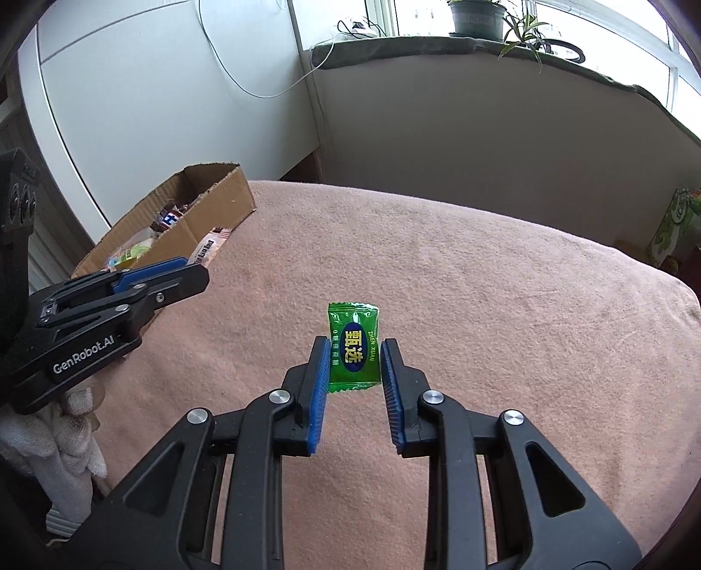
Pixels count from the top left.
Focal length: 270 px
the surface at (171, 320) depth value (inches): 8.7
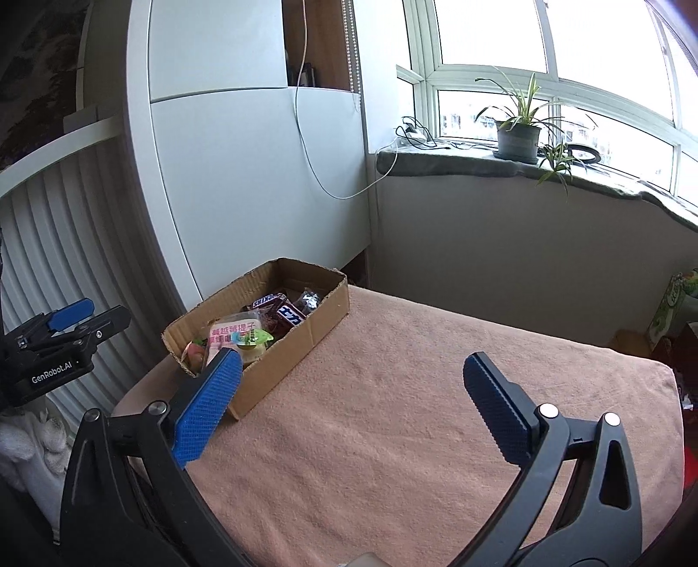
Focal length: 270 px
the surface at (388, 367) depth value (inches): 12.9
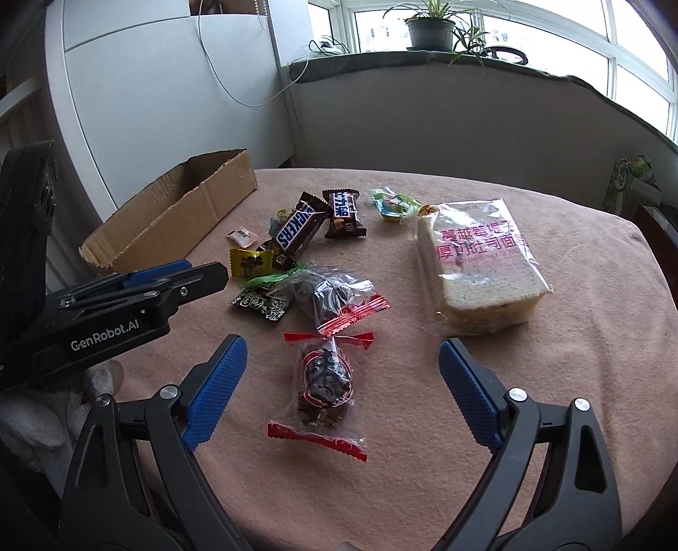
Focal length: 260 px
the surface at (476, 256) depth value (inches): 6.7
